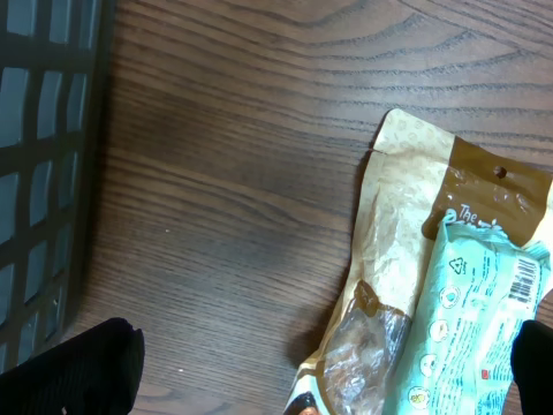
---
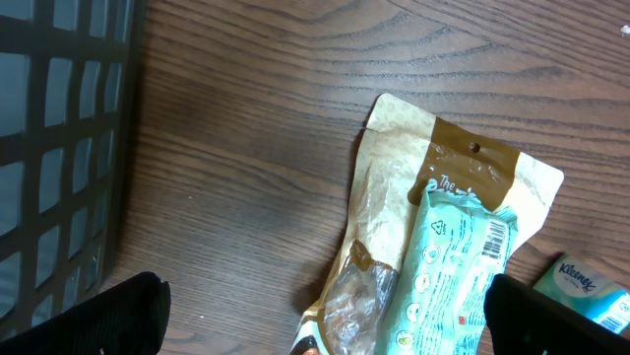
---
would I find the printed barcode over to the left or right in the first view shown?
Right
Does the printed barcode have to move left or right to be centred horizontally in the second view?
Left
